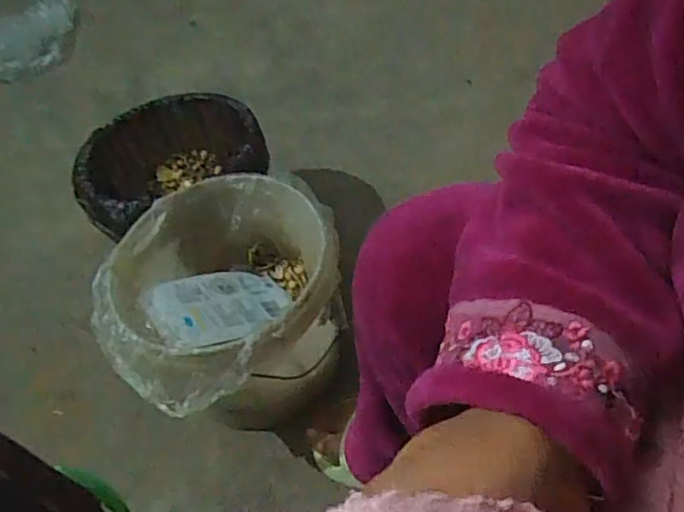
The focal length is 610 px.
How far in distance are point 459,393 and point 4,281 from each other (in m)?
0.97

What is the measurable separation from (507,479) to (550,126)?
0.19 meters

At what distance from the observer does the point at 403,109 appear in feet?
3.99

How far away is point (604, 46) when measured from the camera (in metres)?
0.27

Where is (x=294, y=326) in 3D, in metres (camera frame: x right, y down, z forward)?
(-0.049, 0.073, 0.654)

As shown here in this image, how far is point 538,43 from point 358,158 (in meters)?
0.62

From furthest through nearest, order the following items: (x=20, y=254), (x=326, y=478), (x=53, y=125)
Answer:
(x=53, y=125)
(x=20, y=254)
(x=326, y=478)

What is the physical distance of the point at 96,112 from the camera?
1.33m

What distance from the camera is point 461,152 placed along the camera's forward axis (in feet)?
3.89

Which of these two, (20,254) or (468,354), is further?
(20,254)

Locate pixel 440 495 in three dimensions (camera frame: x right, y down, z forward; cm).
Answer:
(3.3, 7.8, 20.4)

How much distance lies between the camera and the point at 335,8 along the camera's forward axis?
145.4 centimetres

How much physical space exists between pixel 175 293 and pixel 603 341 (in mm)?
585

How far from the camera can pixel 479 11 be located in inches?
59.96

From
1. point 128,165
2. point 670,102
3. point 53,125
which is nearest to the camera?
point 670,102

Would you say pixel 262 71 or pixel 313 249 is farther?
pixel 262 71

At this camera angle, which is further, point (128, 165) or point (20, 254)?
point (20, 254)

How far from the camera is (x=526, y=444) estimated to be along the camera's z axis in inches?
8.75

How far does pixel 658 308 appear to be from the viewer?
0.847 ft

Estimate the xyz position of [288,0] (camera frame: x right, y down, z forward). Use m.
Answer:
(-0.129, -0.634, 1.461)

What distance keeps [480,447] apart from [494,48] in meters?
1.32

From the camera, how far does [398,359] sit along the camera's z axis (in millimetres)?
400

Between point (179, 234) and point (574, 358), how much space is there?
65.3cm
